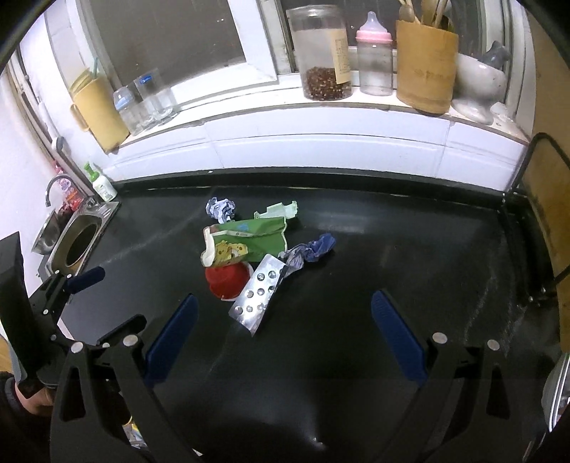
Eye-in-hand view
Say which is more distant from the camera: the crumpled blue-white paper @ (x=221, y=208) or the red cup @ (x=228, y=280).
crumpled blue-white paper
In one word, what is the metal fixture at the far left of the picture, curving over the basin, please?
Faucet
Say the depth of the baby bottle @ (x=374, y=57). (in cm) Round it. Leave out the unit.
24
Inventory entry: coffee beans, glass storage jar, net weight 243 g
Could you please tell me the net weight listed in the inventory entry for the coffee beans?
The listed net weight is 243 g.
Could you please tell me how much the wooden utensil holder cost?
Can't tell from the photo.
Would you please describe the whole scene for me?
A black kitchen counter has a small pile of crumpled and torn scraps near its middle, with a sink off to the left. Jars, bottles and kitchenware stand on a white windowsill behind it. Black gripper parts reach in from the bottom and left of the view.
